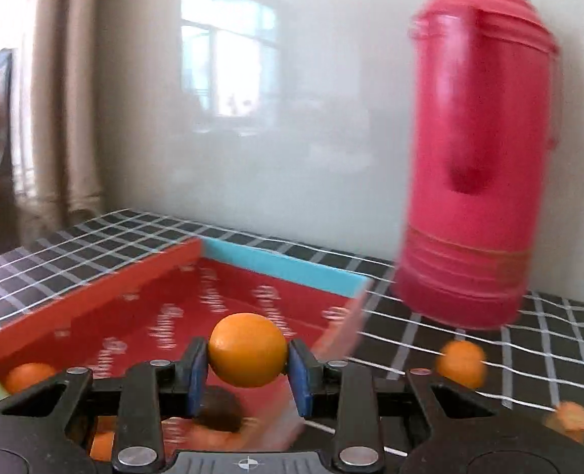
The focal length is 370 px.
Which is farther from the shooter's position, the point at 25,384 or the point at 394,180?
the point at 394,180

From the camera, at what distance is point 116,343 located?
10.40 inches

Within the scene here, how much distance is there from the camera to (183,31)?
1.782ft

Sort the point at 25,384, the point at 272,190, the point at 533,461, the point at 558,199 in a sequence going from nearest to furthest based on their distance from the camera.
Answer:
the point at 533,461 < the point at 25,384 < the point at 558,199 < the point at 272,190

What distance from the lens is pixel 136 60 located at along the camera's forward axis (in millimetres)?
598

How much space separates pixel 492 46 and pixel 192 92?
0.46 meters

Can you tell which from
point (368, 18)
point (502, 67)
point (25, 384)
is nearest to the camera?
point (25, 384)

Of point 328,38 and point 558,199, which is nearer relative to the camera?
point 558,199

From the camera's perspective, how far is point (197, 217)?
62.1 centimetres

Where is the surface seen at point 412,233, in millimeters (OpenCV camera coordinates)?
(118, -4, 358)

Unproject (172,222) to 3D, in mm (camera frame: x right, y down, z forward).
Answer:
(-187, -24, 575)

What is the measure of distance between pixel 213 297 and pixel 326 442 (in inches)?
7.52

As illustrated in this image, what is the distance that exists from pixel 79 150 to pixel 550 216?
745 mm

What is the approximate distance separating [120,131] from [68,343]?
21.34 inches

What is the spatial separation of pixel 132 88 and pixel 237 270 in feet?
1.58

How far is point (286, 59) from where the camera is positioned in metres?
0.49

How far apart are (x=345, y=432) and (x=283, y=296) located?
0.26m

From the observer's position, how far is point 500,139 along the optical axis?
0.886 feet

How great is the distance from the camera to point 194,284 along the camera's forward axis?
0.35m

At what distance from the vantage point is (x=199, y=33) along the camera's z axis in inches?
21.00

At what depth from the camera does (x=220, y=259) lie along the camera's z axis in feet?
1.13

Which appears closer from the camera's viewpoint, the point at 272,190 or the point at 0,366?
the point at 0,366

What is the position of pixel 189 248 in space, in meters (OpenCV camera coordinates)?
(-0.092, 0.010, 0.334)
